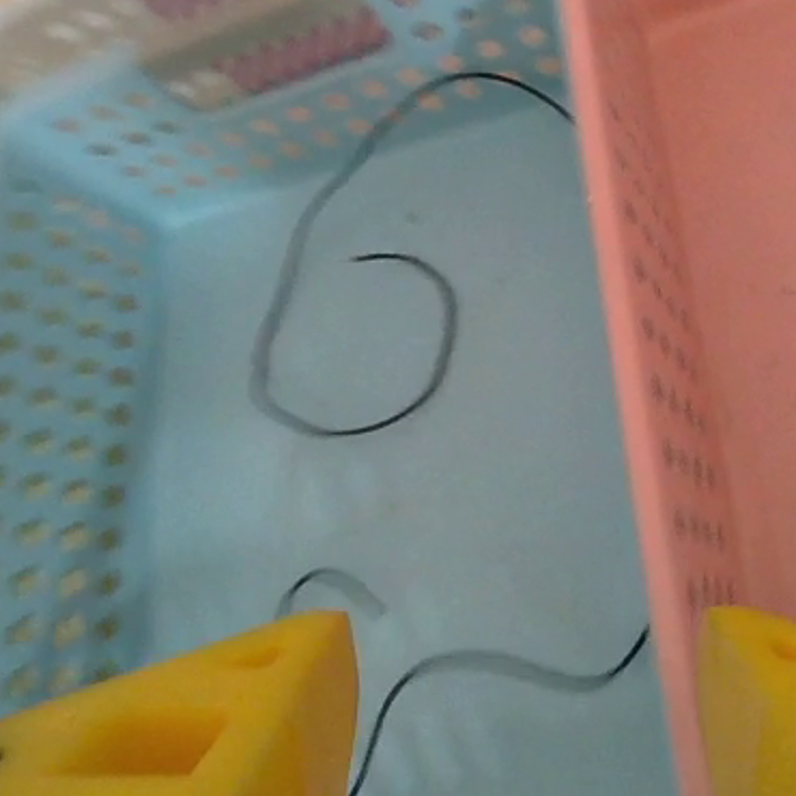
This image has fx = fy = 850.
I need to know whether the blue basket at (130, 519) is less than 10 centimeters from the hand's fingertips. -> no
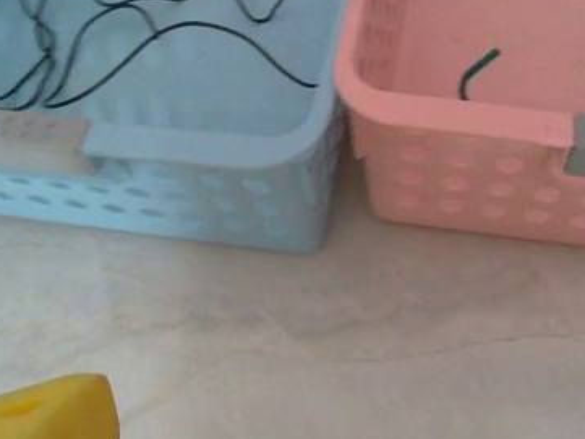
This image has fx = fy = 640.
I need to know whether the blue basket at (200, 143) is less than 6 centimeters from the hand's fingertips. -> no
